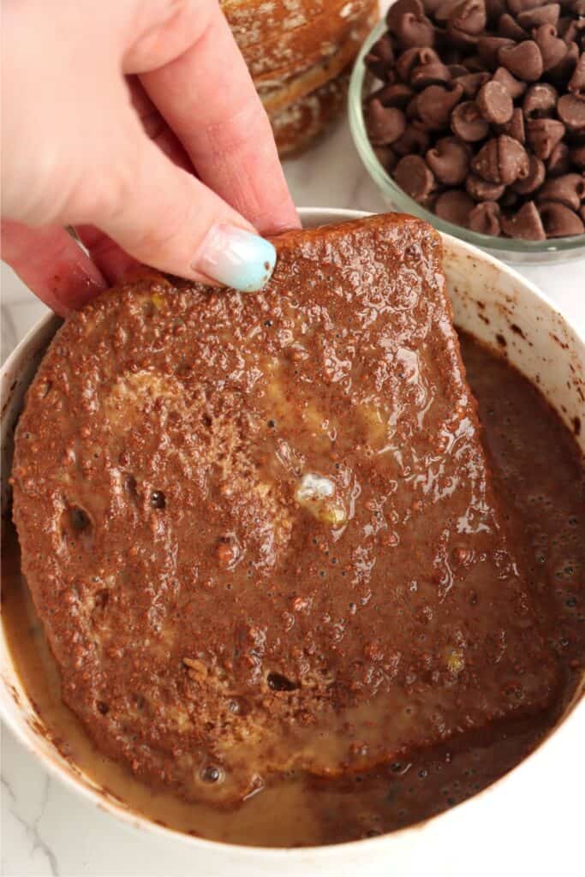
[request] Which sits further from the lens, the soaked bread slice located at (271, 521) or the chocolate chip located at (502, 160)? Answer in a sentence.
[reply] The chocolate chip is the farther one.
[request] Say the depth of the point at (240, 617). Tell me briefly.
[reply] 31.6 centimeters or so.
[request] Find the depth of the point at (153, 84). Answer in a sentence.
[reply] It's roughly 32.1 centimeters from the lens.
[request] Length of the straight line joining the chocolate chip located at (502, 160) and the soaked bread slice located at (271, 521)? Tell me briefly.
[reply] About 11.3 centimeters apart.
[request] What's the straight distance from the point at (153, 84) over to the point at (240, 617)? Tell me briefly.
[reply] 11.1 centimeters or so.
